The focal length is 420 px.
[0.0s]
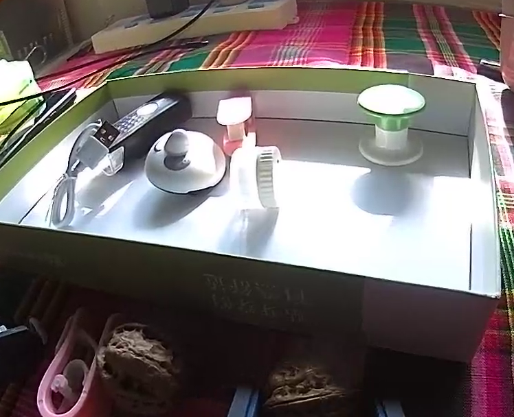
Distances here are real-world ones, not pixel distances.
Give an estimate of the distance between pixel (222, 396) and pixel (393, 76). 0.179 m
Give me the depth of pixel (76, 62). 0.508 m
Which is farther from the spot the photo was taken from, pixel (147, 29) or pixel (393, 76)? Pixel (147, 29)
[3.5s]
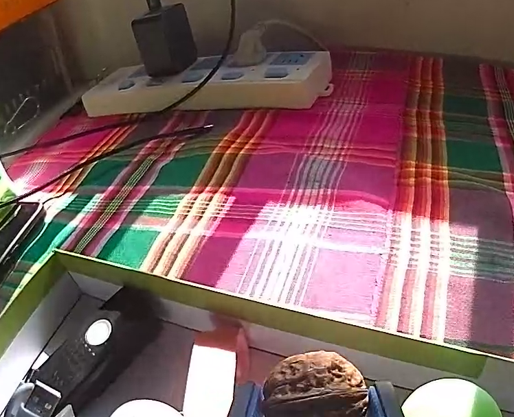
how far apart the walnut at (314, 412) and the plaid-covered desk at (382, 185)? 0.166 m
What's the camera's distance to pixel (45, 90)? 0.506 m
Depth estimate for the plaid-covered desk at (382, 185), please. 0.241 m
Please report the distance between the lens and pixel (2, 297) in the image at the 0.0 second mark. 0.186 m
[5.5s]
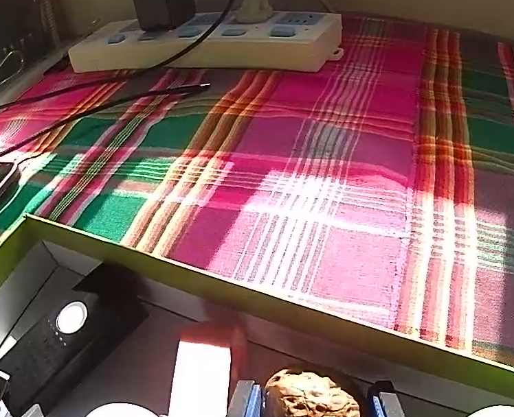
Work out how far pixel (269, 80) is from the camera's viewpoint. 0.295 m
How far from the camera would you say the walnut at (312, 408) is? 0.101 m
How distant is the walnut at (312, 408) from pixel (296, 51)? 0.257 m
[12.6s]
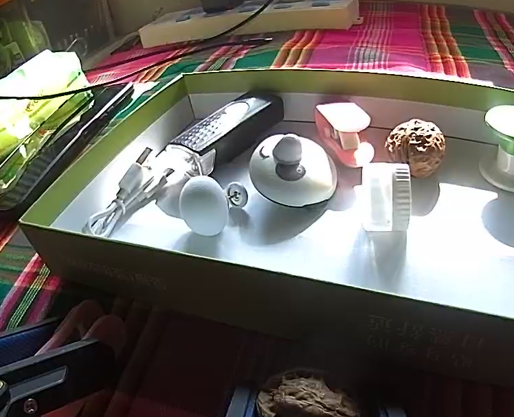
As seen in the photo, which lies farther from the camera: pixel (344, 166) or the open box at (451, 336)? Pixel (344, 166)
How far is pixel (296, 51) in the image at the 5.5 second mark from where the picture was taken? 0.295 m
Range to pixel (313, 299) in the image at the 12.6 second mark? 0.116 m
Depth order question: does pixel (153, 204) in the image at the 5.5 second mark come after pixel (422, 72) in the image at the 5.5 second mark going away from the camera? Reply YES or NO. NO
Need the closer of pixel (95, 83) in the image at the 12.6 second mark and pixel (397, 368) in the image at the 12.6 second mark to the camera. Pixel (397, 368) in the image at the 12.6 second mark
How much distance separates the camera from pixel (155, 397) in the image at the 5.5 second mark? 0.135 m
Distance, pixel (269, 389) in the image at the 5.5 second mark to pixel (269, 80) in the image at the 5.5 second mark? 0.234 m
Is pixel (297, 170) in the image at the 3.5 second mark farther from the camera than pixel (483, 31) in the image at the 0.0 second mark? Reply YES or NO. NO
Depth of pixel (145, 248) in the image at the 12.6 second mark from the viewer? 0.135 m
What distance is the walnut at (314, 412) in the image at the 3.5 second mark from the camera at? 0.101 m
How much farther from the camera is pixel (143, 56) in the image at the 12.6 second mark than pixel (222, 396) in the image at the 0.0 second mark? 0.336 m
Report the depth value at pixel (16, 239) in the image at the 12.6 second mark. 0.232 m
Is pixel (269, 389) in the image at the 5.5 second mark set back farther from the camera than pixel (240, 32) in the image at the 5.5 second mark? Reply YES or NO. NO
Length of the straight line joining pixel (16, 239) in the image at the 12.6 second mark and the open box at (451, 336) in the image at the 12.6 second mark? 0.241 m
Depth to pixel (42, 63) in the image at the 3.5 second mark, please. 0.492 m
